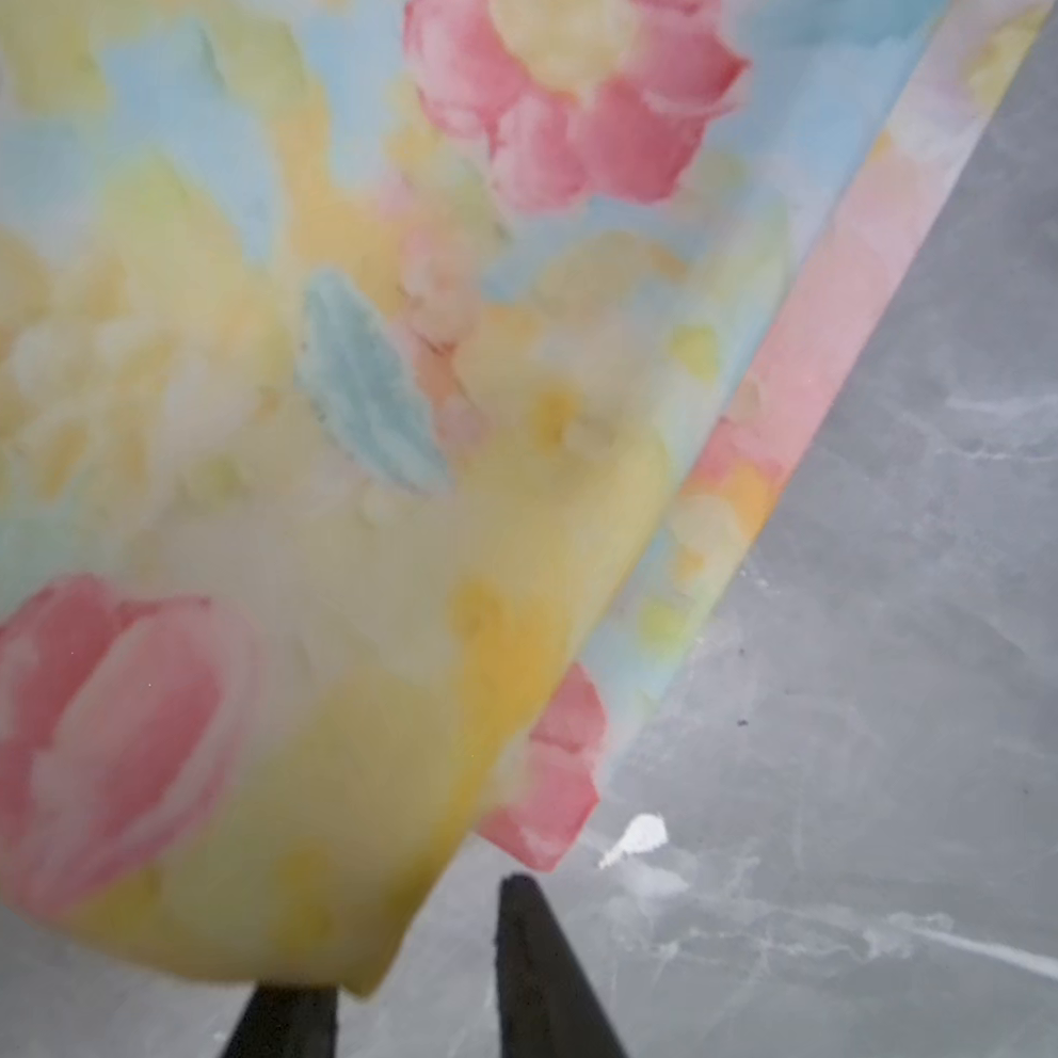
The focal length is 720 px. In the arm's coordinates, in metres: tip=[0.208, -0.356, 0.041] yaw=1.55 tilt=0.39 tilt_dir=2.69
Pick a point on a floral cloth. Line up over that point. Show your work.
Floral cloth: pixel (237, 242)
Where the gripper would land: (387, 808)
Error right in the image ~ -0.021 m
Error up in the image ~ 0.081 m
Image right, in the arm's axes = (cos(yaw), sin(yaw)) = (cos(1.55), sin(1.55)) = (0.021, 1.000)
Image up, in the arm's axes = (-sin(yaw), cos(yaw)) = (-1.000, 0.021)
Move = error right * image right + error up * image up = -0.021 * (0.021, 1.000) + 0.081 * (-1.000, 0.021) = (-0.081, -0.019) m
New position = tip + move = (0.208, -0.356) + (-0.081, -0.019) = (0.127, -0.375) m
Distance to move = sqrt((-0.081)**2 + (-0.019)**2) = 0.083 m
Lined up before moving (within 0.02 m)? 0.083 >= 0.02, so no
